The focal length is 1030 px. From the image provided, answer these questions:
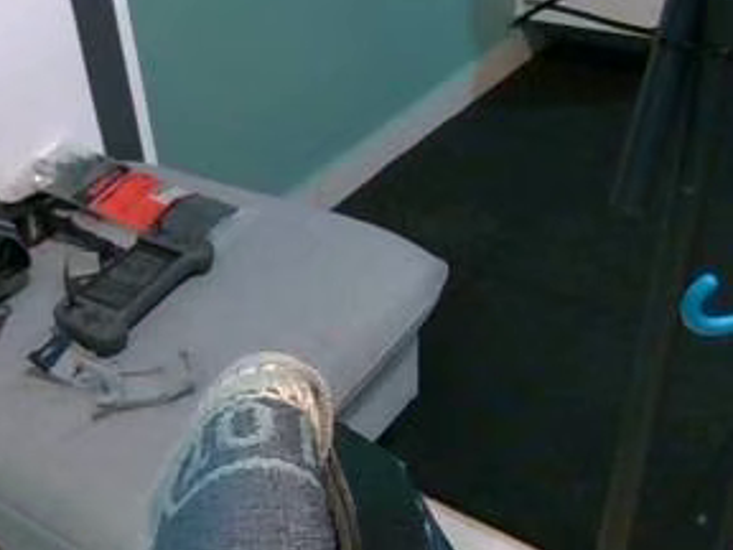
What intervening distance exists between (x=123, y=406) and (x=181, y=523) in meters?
0.86

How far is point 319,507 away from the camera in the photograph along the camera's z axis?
0.262 ft

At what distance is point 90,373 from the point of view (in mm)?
931

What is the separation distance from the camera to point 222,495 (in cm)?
7.9

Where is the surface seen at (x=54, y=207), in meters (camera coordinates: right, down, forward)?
(-0.356, -0.078, 1.143)

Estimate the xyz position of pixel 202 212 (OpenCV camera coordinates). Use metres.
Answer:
(-0.182, -0.069, 1.121)

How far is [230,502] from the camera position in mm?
77

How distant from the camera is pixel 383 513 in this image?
3.48 inches

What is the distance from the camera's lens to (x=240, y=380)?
0.10m

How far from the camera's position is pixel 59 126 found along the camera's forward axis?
1216mm

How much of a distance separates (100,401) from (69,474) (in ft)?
0.26

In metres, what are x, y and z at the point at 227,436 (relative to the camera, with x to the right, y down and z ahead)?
(-0.012, 0.014, 0.089)

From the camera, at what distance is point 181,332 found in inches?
38.82

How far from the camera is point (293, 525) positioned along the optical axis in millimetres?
75
